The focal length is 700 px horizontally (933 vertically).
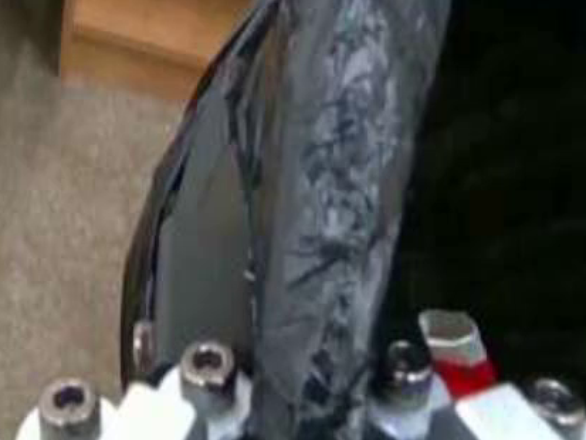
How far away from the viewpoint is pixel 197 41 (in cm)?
85.5

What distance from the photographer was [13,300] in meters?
0.650

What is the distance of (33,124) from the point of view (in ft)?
2.545

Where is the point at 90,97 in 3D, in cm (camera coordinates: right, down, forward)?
(-25.4, -11.5, 83.1)

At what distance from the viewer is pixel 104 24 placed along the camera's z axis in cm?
81.6

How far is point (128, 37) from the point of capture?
820 mm

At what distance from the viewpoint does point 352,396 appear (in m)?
0.091

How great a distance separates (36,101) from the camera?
79.6 centimetres

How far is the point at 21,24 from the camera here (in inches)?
33.77

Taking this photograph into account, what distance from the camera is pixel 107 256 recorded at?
2.359 feet
